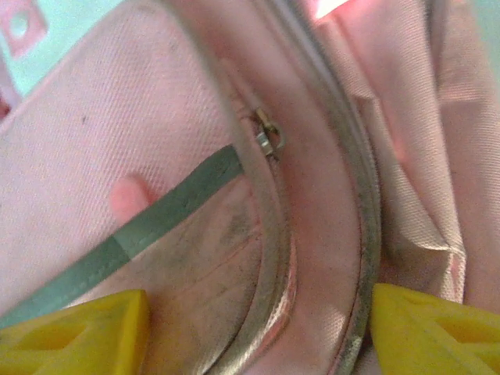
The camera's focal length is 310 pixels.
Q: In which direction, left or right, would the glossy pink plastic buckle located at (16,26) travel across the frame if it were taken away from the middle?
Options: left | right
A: left
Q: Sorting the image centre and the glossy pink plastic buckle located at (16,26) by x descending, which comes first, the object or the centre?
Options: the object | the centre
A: the centre
